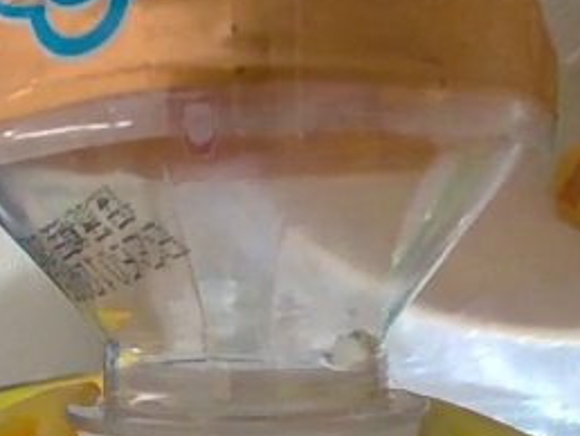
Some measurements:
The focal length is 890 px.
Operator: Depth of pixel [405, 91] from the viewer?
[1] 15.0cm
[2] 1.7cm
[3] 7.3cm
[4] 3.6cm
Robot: [3] 7.3cm
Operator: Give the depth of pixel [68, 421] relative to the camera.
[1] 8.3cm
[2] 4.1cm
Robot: [1] 8.3cm
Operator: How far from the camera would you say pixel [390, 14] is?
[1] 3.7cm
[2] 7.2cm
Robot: [2] 7.2cm
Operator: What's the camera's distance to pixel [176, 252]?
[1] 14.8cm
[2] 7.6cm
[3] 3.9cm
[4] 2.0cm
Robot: [2] 7.6cm
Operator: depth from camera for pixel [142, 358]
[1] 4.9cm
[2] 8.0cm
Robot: [2] 8.0cm
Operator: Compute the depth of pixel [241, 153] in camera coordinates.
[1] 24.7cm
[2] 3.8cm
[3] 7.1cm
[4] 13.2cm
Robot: [3] 7.1cm
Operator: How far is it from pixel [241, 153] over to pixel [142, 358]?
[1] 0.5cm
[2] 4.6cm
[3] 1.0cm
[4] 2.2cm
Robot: [4] 2.2cm
